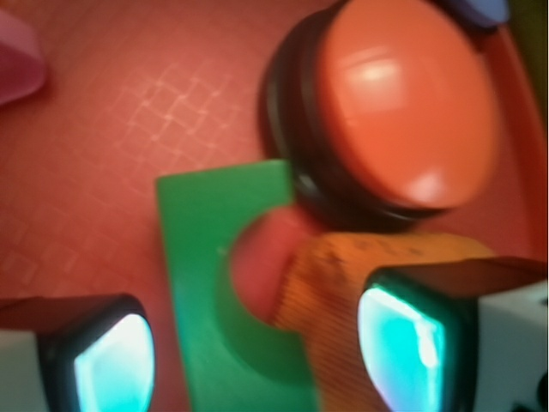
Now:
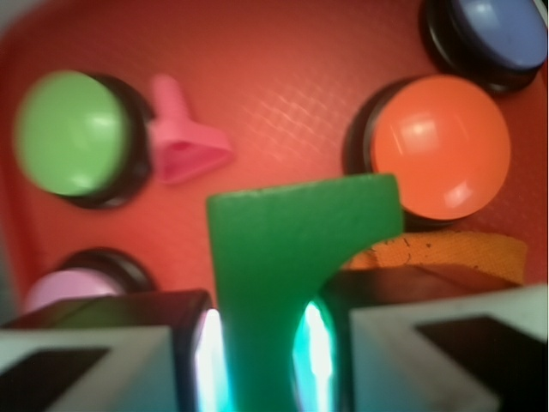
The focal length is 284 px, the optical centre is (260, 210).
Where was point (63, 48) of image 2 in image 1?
out of view
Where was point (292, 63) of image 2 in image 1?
out of view
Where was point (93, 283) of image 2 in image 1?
out of view
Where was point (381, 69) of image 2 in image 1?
[302, 11]
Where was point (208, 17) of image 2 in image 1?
out of view
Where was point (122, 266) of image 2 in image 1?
out of view
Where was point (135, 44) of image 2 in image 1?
out of view
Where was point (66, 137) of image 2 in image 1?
out of view
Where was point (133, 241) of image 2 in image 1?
out of view
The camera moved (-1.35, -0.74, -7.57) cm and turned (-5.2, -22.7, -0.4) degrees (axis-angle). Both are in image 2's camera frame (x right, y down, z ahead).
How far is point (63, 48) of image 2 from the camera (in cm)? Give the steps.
Match in image 1: out of view, so can't triangulate
Depth: about 18.3 cm
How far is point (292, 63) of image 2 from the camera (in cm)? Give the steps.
Match in image 1: out of view, so can't triangulate
Depth: about 17.0 cm
